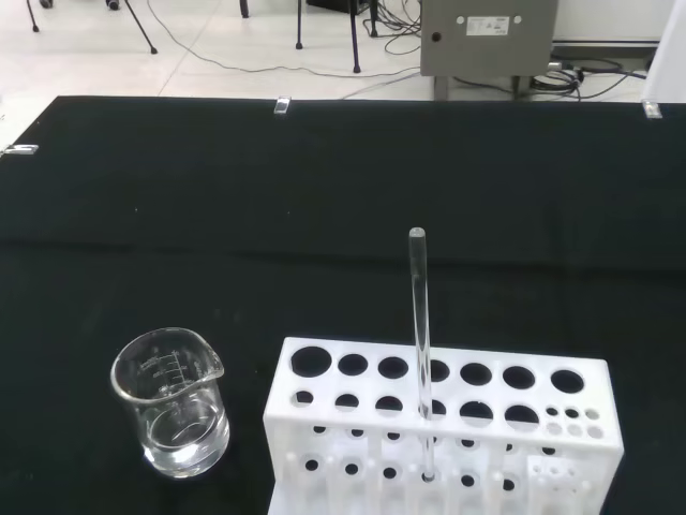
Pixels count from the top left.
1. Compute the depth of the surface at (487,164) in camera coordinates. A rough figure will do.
Roughly 80 cm
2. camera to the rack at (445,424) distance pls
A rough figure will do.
Roughly 42 cm
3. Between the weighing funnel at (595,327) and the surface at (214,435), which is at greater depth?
Not in the image
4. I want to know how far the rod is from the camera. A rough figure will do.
Roughly 38 cm
